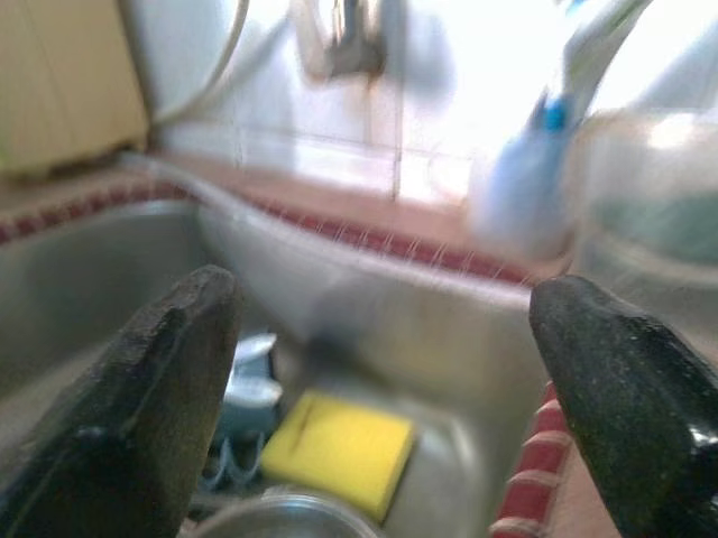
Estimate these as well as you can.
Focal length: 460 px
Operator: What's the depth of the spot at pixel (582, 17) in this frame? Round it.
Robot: The distance between the lens and the spot at pixel (582, 17) is 20 cm.
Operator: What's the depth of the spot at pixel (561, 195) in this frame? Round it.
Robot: The distance between the lens and the spot at pixel (561, 195) is 25 cm.
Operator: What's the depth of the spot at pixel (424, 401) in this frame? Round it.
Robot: The distance between the lens and the spot at pixel (424, 401) is 34 cm.
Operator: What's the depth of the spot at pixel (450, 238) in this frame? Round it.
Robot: The distance between the lens and the spot at pixel (450, 238) is 31 cm.
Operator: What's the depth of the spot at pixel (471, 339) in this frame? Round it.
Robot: The distance between the lens and the spot at pixel (471, 339) is 28 cm.
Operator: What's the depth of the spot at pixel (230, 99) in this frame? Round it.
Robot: The distance between the lens and the spot at pixel (230, 99) is 45 cm.
